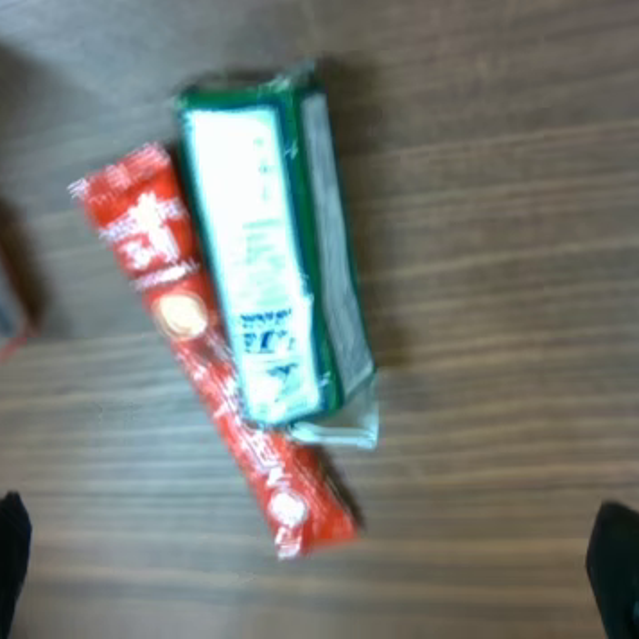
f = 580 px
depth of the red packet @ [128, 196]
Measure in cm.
17.4 centimeters
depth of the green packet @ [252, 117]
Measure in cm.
13.5 centimeters
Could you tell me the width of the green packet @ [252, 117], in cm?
3.8 centimeters
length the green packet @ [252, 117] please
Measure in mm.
106 millimeters
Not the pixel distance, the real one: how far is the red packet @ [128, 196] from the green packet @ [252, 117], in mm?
57 millimeters
